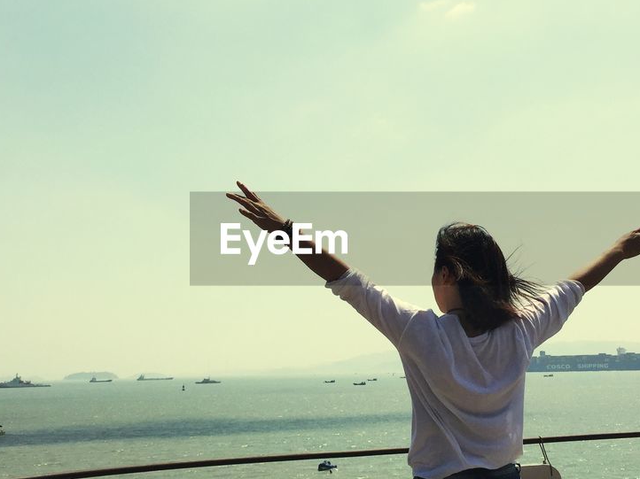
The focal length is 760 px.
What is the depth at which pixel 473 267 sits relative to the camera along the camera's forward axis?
1.94 meters

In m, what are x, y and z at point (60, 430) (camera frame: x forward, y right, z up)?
(78.91, -26.35, -19.64)

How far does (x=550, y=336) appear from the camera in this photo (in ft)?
6.49

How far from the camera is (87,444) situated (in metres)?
62.7

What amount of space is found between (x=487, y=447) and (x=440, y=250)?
52cm

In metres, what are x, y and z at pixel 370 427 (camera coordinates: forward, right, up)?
(73.48, 4.94, -18.35)

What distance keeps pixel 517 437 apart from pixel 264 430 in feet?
239

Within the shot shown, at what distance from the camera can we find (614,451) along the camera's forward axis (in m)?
47.5

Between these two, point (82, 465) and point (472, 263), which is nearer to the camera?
point (472, 263)

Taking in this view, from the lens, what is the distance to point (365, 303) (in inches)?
71.7

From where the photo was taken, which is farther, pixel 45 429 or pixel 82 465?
pixel 45 429

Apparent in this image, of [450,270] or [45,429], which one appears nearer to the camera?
[450,270]

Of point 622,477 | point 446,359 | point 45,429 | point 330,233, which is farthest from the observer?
point 45,429

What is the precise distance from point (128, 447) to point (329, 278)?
202ft

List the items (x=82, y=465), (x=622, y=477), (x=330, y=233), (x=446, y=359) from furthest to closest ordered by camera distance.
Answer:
(x=82, y=465), (x=622, y=477), (x=330, y=233), (x=446, y=359)

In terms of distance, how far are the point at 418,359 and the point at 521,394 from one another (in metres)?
0.31

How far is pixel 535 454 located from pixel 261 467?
16.6 m

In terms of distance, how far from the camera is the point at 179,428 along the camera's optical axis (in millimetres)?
77504

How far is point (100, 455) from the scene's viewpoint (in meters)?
54.1

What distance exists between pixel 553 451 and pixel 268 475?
65.9ft

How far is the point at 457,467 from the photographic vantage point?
1.81 meters

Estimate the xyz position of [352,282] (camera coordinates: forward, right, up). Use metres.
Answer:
(1.81, 0.08, -0.11)

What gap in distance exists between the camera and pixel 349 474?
42.2 metres
